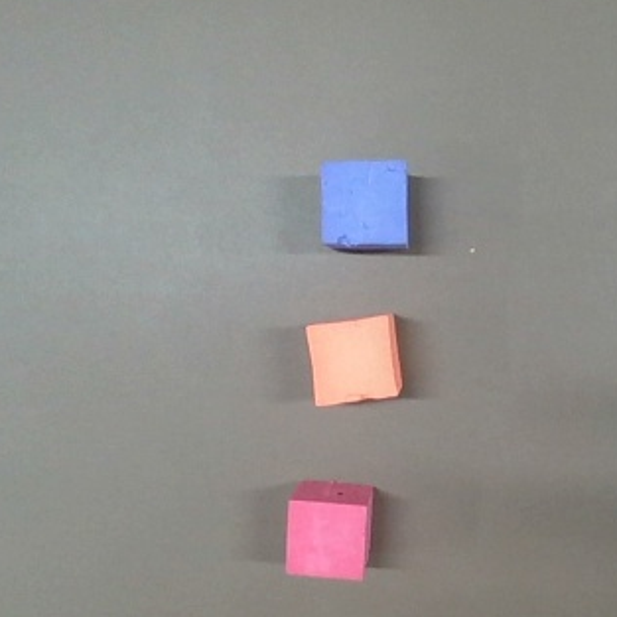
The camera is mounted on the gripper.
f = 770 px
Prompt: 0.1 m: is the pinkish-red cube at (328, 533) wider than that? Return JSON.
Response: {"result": false}

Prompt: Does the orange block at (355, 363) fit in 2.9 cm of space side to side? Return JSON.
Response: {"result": false}

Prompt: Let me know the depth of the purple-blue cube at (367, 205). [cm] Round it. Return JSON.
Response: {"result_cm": 55}

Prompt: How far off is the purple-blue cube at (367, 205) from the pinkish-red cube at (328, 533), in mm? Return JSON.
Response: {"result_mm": 244}

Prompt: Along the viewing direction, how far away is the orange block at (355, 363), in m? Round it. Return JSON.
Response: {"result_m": 0.56}

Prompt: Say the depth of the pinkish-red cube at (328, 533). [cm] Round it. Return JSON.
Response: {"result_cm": 58}

